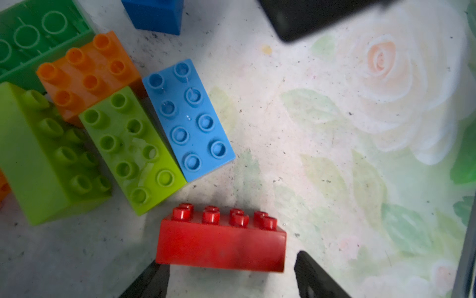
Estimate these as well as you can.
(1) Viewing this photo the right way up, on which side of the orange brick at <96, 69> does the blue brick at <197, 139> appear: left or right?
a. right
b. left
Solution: a. right
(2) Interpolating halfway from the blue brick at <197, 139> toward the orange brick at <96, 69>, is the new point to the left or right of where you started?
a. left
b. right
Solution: a. left
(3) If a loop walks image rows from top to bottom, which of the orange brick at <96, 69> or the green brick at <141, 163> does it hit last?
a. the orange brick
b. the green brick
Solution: b. the green brick
